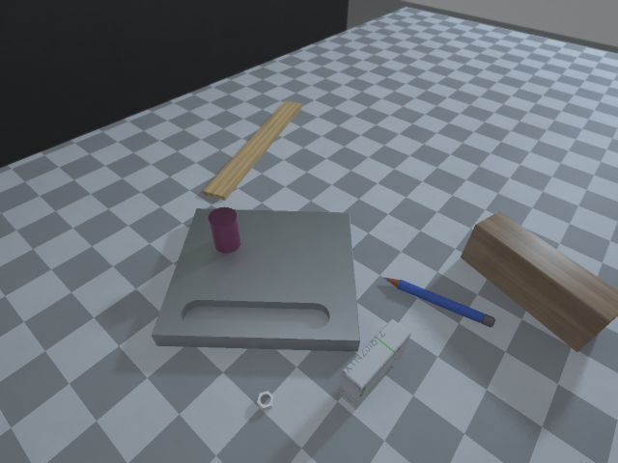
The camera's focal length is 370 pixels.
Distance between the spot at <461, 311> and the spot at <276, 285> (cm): 14
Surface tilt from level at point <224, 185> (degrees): 0
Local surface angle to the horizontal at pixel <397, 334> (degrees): 0
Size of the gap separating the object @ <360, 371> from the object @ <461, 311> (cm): 5
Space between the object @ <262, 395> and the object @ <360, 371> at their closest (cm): 4
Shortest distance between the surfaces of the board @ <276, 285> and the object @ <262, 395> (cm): 3
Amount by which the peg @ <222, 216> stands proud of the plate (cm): 3
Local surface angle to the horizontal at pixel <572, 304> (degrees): 90
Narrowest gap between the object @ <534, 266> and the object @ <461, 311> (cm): 3
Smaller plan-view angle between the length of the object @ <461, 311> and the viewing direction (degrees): 63
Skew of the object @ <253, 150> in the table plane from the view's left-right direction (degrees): 70
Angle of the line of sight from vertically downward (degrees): 45
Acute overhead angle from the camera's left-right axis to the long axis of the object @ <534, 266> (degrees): 57
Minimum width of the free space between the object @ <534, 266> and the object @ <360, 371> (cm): 11
